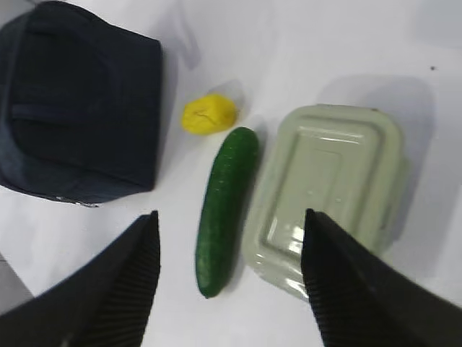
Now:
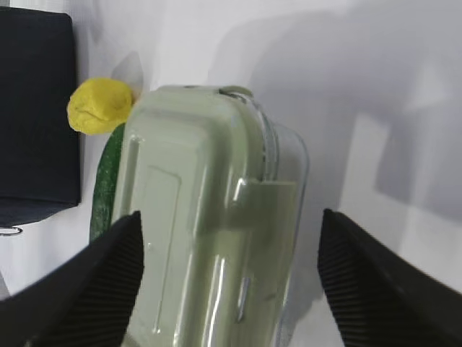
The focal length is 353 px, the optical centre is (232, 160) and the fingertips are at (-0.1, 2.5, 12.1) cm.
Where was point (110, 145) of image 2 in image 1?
[232, 140]
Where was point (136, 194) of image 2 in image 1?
[296, 164]
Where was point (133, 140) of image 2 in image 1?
[297, 133]
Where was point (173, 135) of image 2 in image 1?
[342, 130]
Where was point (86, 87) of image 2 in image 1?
[208, 99]
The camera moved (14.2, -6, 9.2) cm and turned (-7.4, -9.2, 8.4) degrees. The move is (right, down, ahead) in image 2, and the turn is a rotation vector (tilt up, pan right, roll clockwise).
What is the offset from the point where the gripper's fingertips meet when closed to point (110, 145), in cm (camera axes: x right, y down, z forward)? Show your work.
Same point in image 1: (232, 140)
Lens distortion: small
Without the rotation = (232, 140) rotated by (7.4, 9.2, -8.4) degrees = (283, 89)
Parallax in x = 283 - 110 = 173 px
Pixels from centre = 283 - 232 = 51 px
Depth = (focal length * move right - pixels from centre * move ahead) / parallax = (353 * 14.2 - 51 * 9.2) / 173 = (5012.6 - 469.2) / 173 = 4543.4 / 173 = 26.3 cm
Right of the camera = (x - centre x) * depth / focal length = (110 - 232) * 26.3 / 353 = -9.1 cm
Down from the camera = (y - centre y) * depth / focal length = (145 - 160) * 26.3 / 353 = -1.1 cm
Offset = (right, down, depth) - fingertips = (-9.1, -1.1, 26.3) - (-0.1, 2.5, 12.1) = (-9.0, -3.6, 14.2) cm
Between the fingers? no
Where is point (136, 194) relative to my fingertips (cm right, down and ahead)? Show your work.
Same point in image 1: (296, 164)
Lens distortion: small
Without the rotation = (296, 164) rotated by (7.4, 9.2, -8.4) degrees = (354, 103)
Parallax in x = 354 - 136 = 218 px
Pixels from centre = 354 - 232 = 122 px
Depth = (focal length * move right - pixels from centre * move ahead) / parallax = (353 * 14.2 - 122 * 9.2) / 218 = (5012.6 - 1122.4) / 218 = 3890.2 / 218 = 17.8 cm
Right of the camera = (x - centre x) * depth / focal length = (136 - 232) * 17.8 / 353 = -4.8 cm
Down from the camera = (y - centre y) * depth / focal length = (194 - 160) * 17.8 / 353 = 1.7 cm
Offset = (right, down, depth) - fingertips = (-4.8, 1.7, 17.8) - (-0.1, 2.5, 12.1) = (-4.7, -0.8, 5.7) cm
Between the fingers? no
